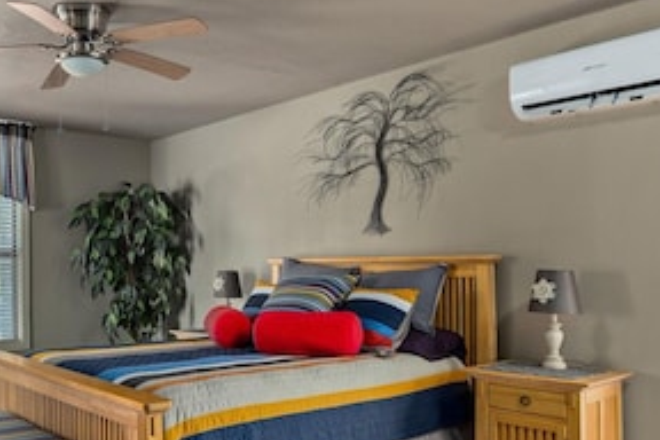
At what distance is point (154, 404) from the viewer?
2.26 metres

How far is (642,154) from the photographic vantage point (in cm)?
355

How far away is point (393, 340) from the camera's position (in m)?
3.65

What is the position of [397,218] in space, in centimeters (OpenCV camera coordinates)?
(37, 0, 446)

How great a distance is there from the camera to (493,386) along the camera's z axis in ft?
11.3

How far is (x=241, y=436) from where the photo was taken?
102 inches

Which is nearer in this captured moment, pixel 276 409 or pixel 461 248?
pixel 276 409

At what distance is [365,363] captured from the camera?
3.29m

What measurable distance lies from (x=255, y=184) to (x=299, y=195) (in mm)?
470

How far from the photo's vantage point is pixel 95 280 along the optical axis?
18.5 feet

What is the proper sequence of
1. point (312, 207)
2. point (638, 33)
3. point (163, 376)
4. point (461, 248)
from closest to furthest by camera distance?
1. point (163, 376)
2. point (638, 33)
3. point (461, 248)
4. point (312, 207)

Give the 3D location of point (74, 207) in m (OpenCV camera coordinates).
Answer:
(-2.14, -0.11, 5.62)

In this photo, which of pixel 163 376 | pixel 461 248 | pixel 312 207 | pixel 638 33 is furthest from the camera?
pixel 312 207

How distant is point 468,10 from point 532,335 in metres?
1.63

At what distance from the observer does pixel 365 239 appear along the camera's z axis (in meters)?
4.61

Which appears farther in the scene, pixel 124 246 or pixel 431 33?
pixel 124 246

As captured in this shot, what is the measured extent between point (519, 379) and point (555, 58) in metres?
1.50

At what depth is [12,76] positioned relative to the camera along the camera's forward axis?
3.95 m

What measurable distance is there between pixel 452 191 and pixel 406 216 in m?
0.33

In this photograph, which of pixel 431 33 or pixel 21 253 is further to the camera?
pixel 21 253

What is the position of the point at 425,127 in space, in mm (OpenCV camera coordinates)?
(509, -525, 4340)

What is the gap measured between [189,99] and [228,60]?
92 cm

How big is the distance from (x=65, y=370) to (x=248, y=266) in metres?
2.61
